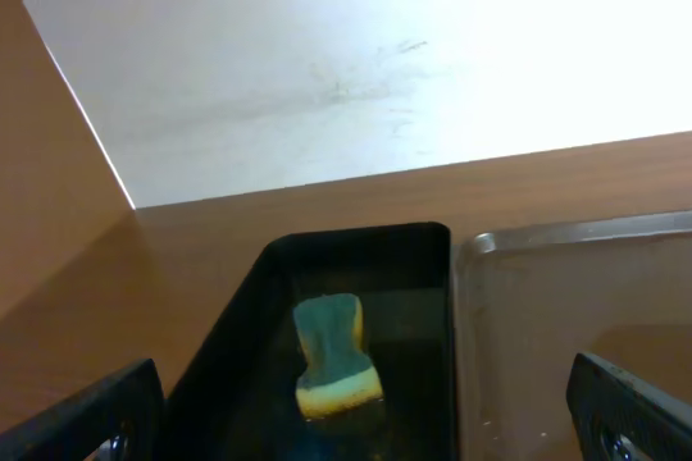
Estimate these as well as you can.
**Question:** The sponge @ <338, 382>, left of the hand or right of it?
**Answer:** Left.

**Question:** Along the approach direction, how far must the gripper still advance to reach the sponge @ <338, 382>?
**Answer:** Approx. 14.4 centimeters.

